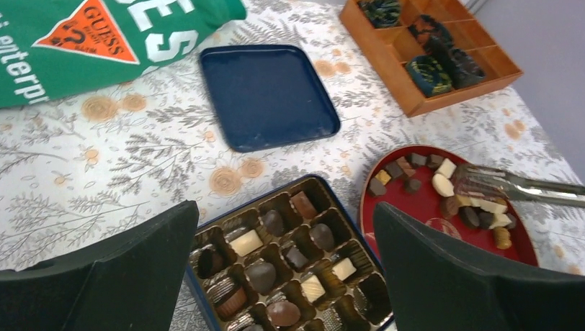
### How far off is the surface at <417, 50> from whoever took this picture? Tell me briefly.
Its depth is about 58.6 cm.

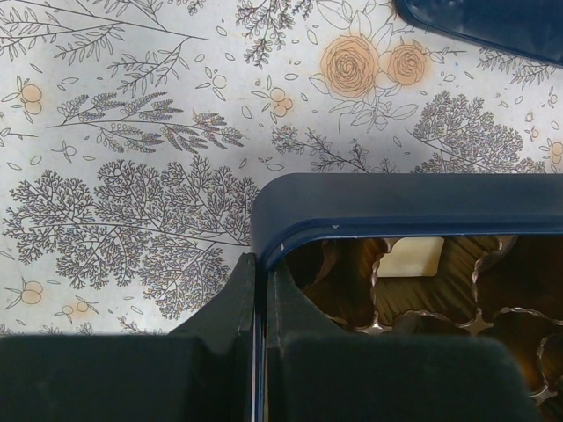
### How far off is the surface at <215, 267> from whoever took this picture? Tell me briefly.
Its depth is about 24.7 cm.

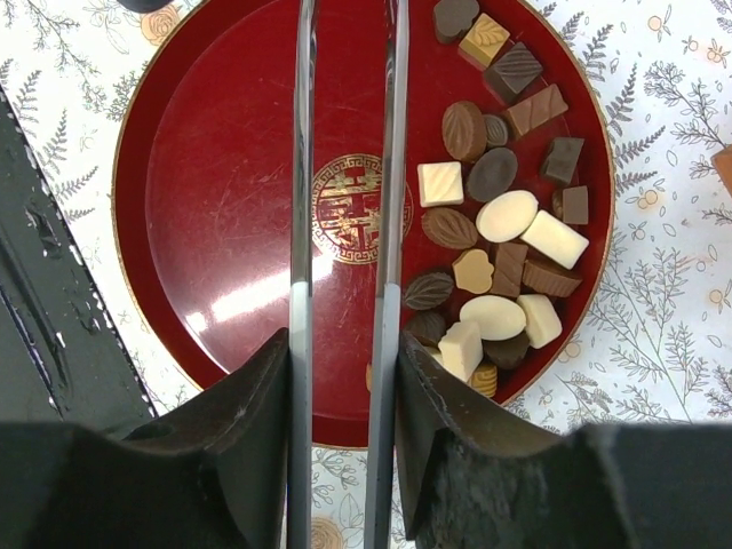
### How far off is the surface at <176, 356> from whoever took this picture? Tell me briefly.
Its depth is about 30.8 cm.

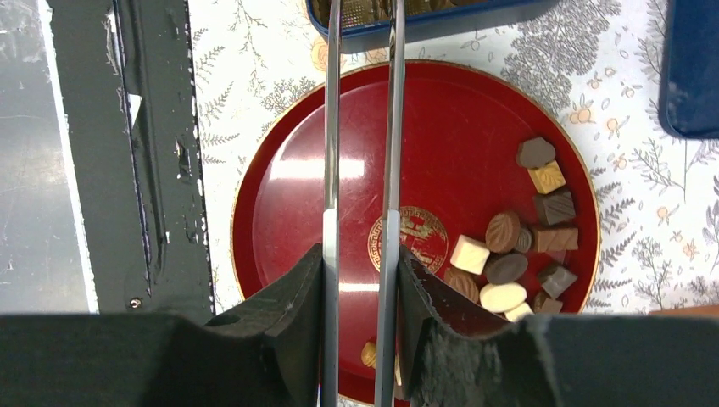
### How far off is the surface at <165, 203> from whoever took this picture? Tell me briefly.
Its depth is about 33.6 cm.

